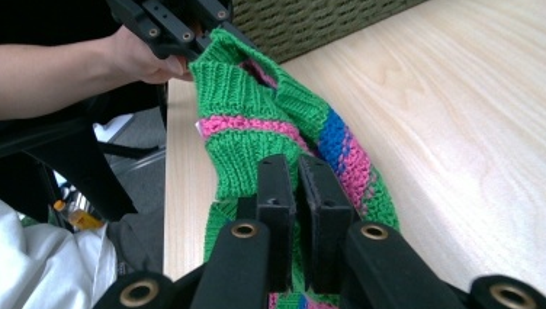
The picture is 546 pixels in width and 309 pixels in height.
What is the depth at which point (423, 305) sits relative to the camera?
0.05 meters

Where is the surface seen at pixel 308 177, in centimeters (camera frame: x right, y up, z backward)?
(1.0, -0.7, -9.0)

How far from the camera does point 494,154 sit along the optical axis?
223 mm

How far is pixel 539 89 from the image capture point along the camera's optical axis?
245mm

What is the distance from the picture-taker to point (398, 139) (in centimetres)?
25.9

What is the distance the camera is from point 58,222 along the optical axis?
3.961 ft

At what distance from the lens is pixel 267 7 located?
0.34 meters

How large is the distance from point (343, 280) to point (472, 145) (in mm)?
207

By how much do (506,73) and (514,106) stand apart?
4.0cm

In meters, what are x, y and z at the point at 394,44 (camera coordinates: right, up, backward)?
(0.127, 0.117, -0.338)

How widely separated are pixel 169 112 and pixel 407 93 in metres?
0.28

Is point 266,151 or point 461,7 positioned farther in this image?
point 461,7

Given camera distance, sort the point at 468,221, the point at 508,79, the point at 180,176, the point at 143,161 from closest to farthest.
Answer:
1. the point at 468,221
2. the point at 508,79
3. the point at 180,176
4. the point at 143,161

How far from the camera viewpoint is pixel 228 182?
121mm

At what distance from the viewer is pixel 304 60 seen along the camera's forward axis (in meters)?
0.38

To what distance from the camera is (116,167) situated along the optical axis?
1455mm

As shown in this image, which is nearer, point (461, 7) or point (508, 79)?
point (508, 79)

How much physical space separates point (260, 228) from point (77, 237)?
447mm

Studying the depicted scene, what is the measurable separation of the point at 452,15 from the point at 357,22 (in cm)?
9.5

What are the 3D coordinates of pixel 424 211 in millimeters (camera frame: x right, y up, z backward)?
(101, -38, -214)

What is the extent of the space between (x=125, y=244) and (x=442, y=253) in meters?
0.37

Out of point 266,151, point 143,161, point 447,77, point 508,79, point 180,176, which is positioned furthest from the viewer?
point 143,161

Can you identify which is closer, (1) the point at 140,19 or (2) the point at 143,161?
(1) the point at 140,19
